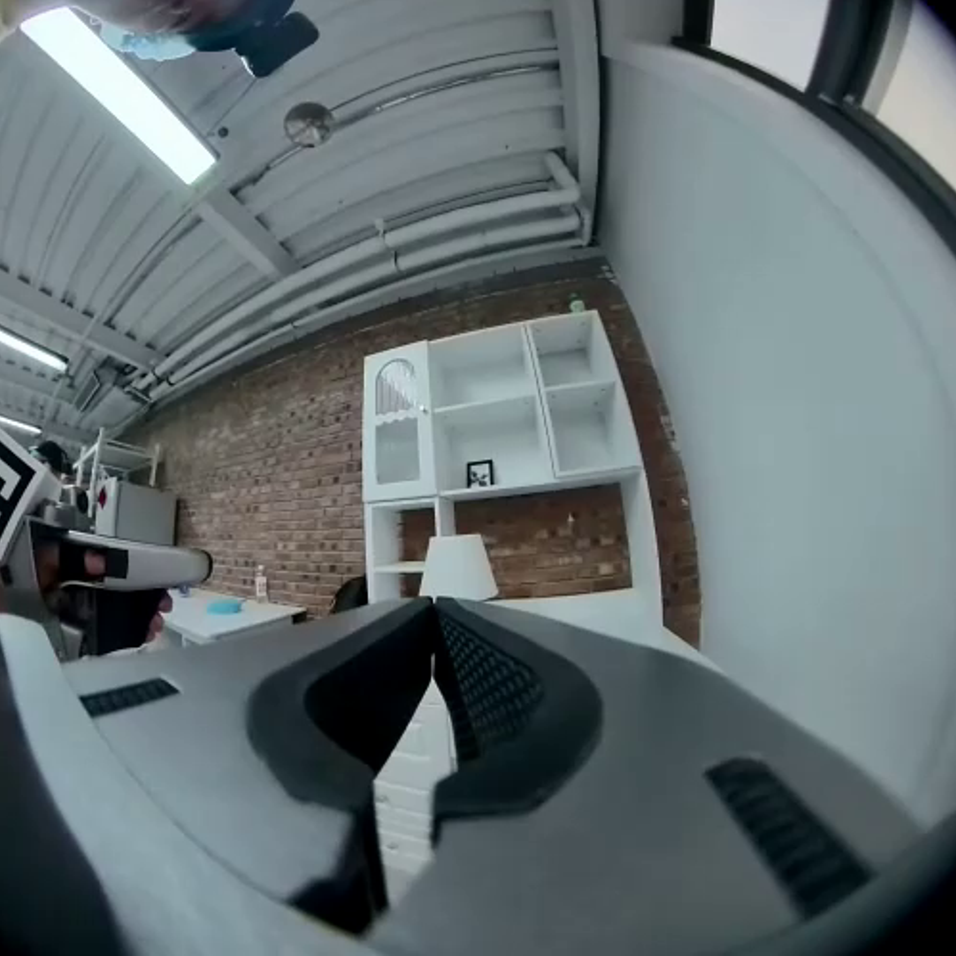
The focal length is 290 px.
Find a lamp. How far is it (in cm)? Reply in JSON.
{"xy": [456, 566], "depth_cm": 72.0}
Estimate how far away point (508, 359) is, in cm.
127.2
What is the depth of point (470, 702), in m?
0.078
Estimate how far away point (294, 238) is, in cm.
149.1
